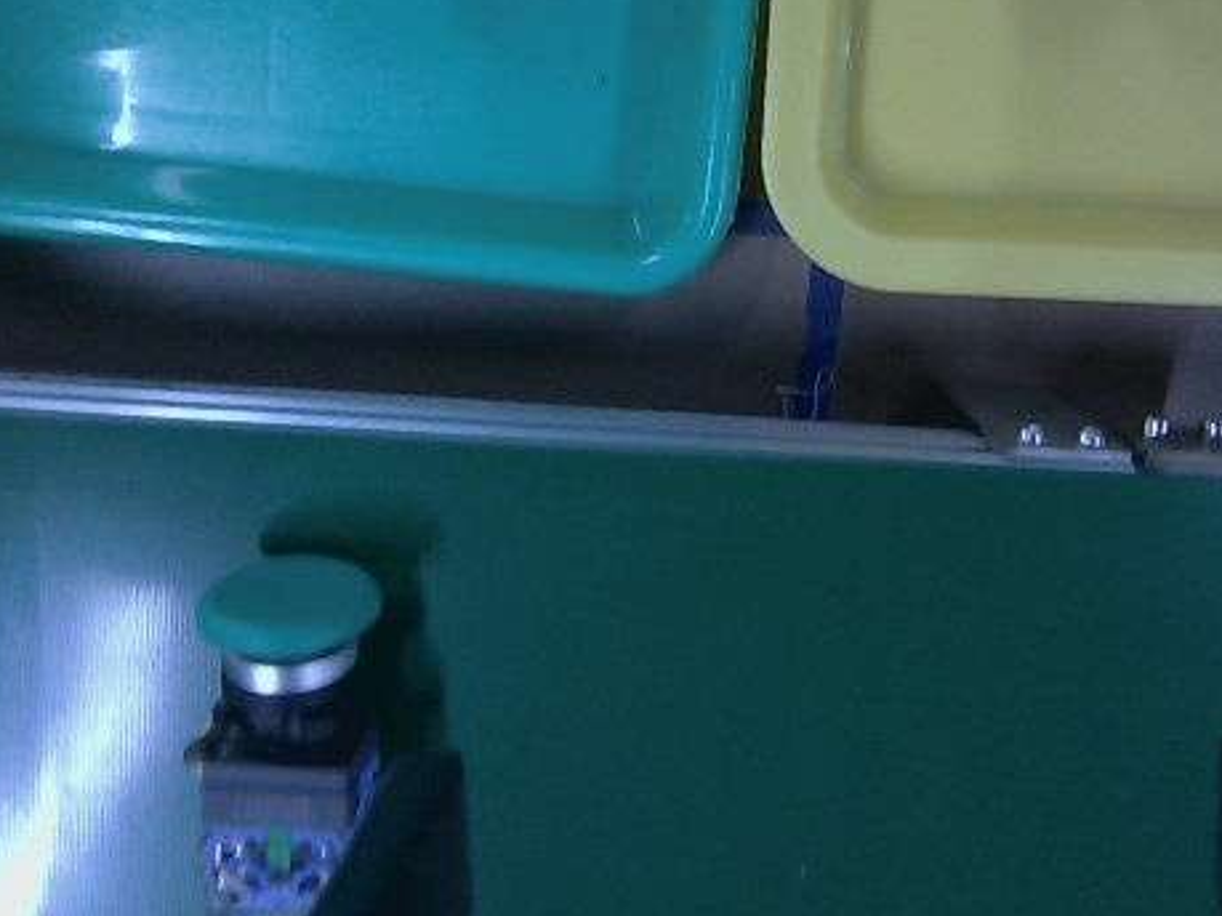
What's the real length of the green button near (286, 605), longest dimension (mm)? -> Somewhere around 38 millimetres.
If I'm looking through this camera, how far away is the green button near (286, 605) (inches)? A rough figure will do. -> Roughly 11 inches.
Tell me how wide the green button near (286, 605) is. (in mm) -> The green button near (286, 605): about 24 millimetres.
